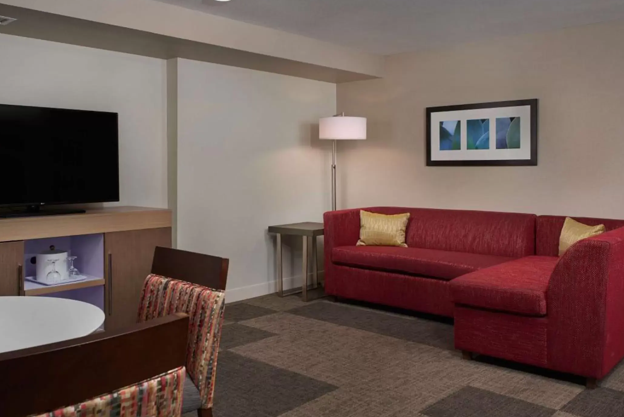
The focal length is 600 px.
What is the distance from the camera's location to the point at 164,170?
4.88 metres

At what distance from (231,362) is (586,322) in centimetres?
201

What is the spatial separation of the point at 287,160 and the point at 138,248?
2.03 m

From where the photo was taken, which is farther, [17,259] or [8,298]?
[17,259]

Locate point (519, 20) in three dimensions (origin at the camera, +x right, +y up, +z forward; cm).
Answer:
(154, 139, 445)

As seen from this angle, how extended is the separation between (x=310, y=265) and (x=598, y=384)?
320cm

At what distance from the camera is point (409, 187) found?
5647mm

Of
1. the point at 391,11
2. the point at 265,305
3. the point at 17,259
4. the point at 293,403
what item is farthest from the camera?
the point at 265,305

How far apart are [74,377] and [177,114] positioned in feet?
12.8

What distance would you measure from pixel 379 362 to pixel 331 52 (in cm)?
283

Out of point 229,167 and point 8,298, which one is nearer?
point 8,298

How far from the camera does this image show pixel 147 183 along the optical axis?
15.7 ft

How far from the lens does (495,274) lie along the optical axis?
12.0 ft

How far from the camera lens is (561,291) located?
3180 mm

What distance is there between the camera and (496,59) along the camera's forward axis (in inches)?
196

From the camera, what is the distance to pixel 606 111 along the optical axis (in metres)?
4.40

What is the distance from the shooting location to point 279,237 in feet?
18.0

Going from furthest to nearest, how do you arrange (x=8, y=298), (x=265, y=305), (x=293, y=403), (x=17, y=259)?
(x=265, y=305), (x=17, y=259), (x=293, y=403), (x=8, y=298)

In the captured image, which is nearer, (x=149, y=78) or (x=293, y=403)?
(x=293, y=403)

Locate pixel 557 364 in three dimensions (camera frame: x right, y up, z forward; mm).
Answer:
(1343, -851, 3226)

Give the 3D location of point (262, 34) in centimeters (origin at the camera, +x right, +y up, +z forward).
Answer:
(-38, 134, 465)

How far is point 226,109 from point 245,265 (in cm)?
137

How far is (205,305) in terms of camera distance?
2.04 m
